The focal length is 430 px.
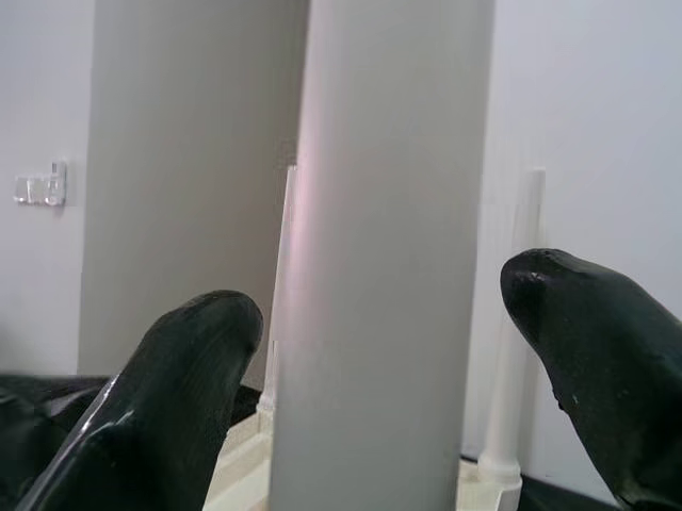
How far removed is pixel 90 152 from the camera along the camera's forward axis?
0.84m

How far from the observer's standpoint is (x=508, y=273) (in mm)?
95

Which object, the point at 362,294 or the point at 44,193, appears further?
the point at 44,193

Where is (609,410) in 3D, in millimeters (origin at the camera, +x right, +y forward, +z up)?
(40, 65, -24)

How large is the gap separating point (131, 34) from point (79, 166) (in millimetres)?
277

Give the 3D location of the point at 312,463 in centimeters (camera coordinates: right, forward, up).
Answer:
(-0.6, 8.1, -4.0)

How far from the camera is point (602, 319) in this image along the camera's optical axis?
0.07 m

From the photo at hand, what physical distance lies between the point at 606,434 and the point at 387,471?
3.8 centimetres

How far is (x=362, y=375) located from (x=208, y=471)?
0.101ft

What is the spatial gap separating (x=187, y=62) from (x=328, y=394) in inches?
36.66

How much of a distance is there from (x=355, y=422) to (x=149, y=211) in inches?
35.99

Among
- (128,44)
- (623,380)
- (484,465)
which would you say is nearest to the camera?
(623,380)

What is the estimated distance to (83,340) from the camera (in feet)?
2.95

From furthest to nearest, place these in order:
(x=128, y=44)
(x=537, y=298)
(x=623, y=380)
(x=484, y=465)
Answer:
(x=128, y=44) → (x=484, y=465) → (x=537, y=298) → (x=623, y=380)

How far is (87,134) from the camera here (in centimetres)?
83.9

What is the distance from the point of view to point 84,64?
0.83 metres

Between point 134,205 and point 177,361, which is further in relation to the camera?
point 134,205

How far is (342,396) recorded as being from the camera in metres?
0.08

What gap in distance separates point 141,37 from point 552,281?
96.3cm

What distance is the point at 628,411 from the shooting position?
6.2cm

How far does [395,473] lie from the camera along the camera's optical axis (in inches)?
3.22

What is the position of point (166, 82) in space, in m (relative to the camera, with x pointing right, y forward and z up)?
(-0.350, 0.857, 0.336)

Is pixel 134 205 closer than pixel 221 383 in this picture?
No
